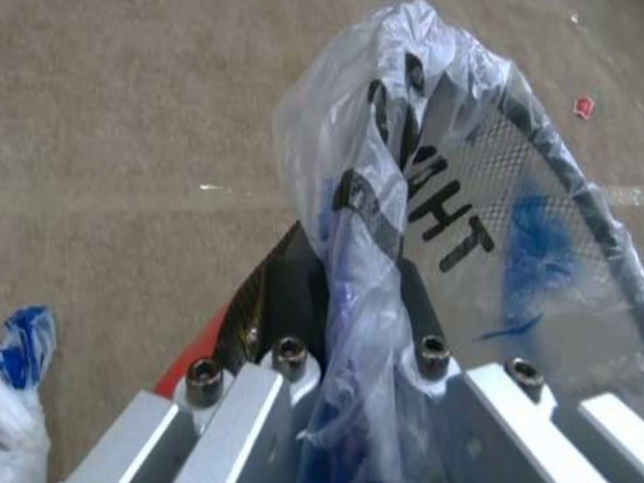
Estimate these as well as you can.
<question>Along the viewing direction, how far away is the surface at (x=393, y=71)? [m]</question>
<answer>Estimated at 0.130 m.</answer>
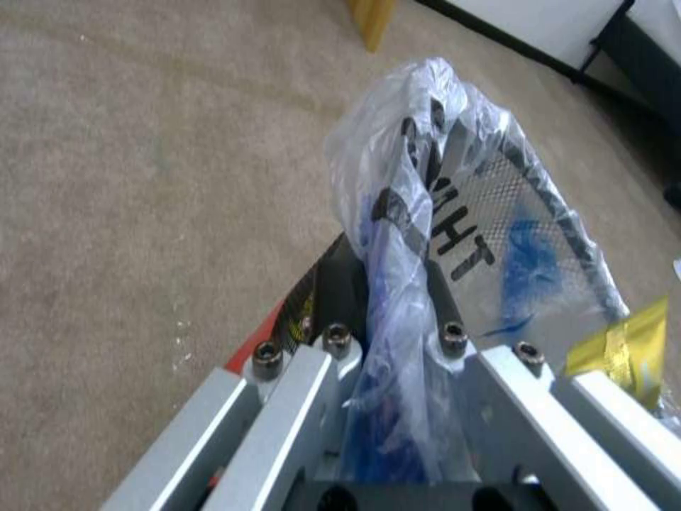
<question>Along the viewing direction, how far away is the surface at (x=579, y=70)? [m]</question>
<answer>Estimated at 2.032 m.</answer>
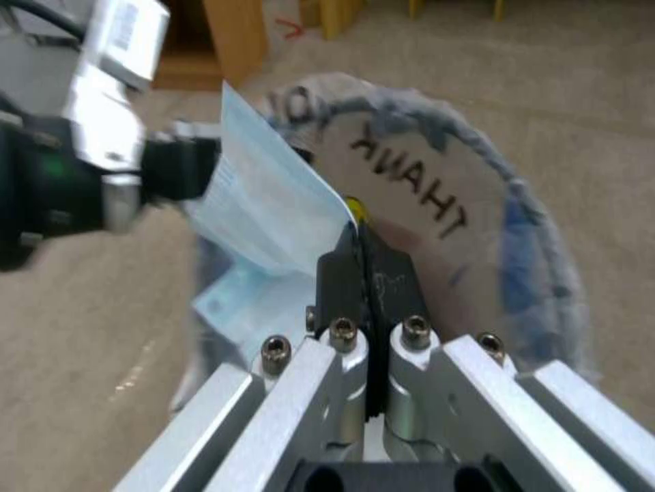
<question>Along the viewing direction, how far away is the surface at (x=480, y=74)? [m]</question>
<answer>Estimated at 1.059 m.</answer>
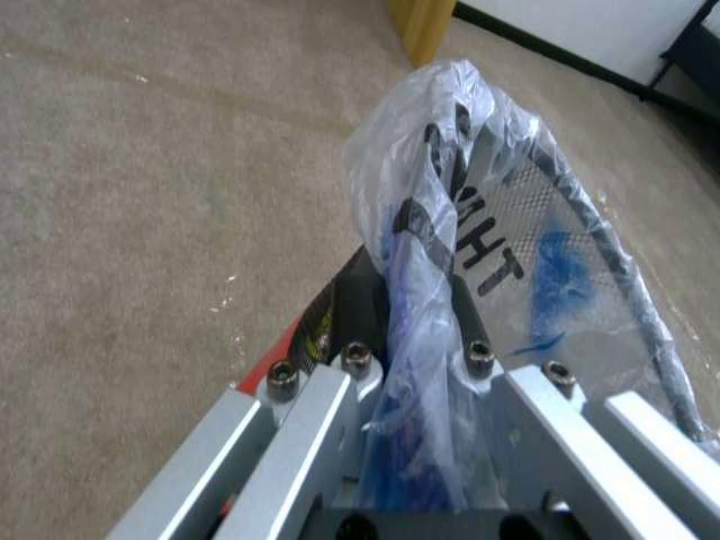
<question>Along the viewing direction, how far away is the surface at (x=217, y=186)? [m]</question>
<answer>Estimated at 0.606 m.</answer>
